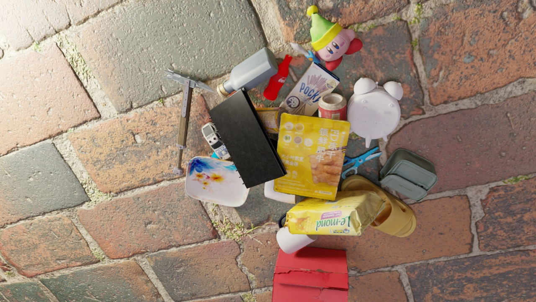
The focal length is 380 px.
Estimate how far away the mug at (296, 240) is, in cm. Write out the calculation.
Endpoints: (280, 217), (314, 240)
True span ~ 12.5 cm
Apparent span = sqrt((314 - 280)**2 + (240 - 217)**2) = 41 px
Distance = focal length * true span / apparent span = 380 * 12.5 / 41 = 115.9 cm
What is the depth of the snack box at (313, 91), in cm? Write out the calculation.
Endpoints: (324, 67), (289, 113)
True span ~ 14.6 cm
Apparent span = sqrt((324 - 289)**2 + (113 - 67)**2) = 58 px
Distance = focal length * true span / apparent span = 380 * 14.6 / 58 = 95.7 cm
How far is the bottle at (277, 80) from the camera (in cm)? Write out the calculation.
Endpoints: (289, 55), (267, 99)
True span ~ 12.3 cm
Apparent span = sqrt((289 - 267)**2 + (99 - 55)**2) = 49 px
Distance = focal length * true span / apparent span = 380 * 12.3 / 49 = 95.4 cm
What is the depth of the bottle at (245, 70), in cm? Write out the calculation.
Endpoints: (219, 94), (275, 56)
True span ~ 16.6 cm
Apparent span = sqrt((275 - 219)**2 + (94 - 56)**2) = 68 px
Distance = focal length * true span / apparent span = 380 * 16.6 / 68 = 92.8 cm
